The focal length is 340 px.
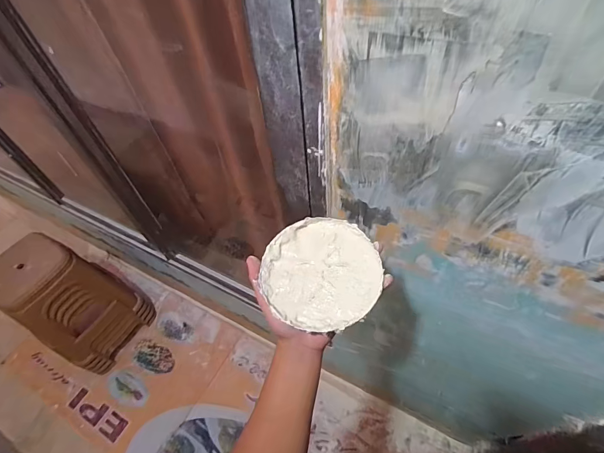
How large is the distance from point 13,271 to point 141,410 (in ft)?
2.431

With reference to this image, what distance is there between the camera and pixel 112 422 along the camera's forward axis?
53.91 inches

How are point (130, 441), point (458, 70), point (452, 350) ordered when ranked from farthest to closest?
point (130, 441)
point (452, 350)
point (458, 70)

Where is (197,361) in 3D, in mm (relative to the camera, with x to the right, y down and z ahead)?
(-466, 599, 1499)

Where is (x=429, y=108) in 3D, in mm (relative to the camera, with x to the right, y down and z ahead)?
(136, -126, 361)

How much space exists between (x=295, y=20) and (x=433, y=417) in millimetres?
1288

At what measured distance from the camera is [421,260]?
0.566m

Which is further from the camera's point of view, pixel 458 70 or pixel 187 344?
pixel 187 344

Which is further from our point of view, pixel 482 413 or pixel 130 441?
pixel 130 441

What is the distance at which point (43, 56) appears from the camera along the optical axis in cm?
71.7

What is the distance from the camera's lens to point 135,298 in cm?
149.3

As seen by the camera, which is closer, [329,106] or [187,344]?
[329,106]

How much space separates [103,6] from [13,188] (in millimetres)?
1890

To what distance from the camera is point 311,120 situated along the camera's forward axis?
46.1 centimetres

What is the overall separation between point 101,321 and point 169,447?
56.3 centimetres

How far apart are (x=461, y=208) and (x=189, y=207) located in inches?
55.54

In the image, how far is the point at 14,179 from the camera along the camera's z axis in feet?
6.967

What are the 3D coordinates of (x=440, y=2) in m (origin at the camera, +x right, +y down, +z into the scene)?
(0.117, -0.189, 0.287)

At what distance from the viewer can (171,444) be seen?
130.3cm

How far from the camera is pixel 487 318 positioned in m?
0.598

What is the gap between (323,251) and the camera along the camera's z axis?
44.6cm

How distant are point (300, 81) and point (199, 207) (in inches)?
53.72

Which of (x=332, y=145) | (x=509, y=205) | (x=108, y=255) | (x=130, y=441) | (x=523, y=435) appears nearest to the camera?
(x=509, y=205)
